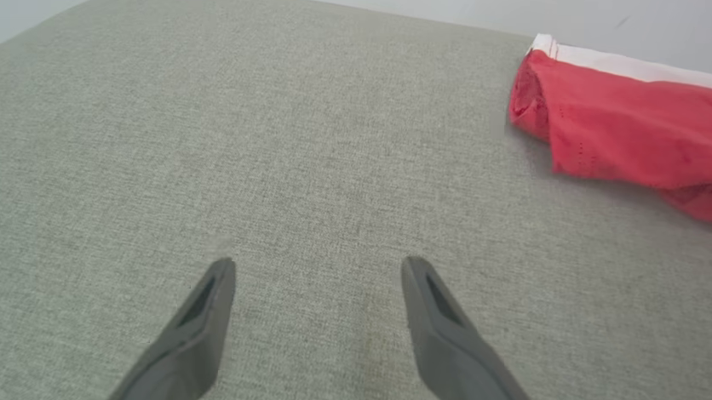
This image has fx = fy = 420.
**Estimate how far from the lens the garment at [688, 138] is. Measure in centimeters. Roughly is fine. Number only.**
20

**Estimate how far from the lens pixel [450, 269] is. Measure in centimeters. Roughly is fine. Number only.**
17

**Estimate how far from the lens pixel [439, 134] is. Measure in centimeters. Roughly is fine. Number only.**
23

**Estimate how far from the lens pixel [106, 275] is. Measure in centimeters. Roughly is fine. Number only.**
15

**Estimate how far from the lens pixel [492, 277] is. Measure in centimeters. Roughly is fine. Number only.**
17

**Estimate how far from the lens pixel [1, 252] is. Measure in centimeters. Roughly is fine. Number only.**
15

